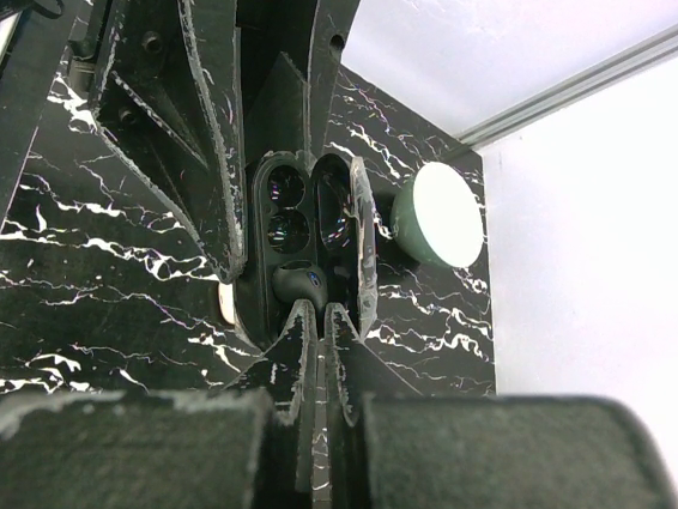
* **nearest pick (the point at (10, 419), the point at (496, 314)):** The point at (10, 419)
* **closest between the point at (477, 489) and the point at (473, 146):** The point at (477, 489)
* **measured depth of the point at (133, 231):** 44 cm
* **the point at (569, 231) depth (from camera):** 74 cm
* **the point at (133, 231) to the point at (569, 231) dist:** 64 cm
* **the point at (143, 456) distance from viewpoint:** 3 cm
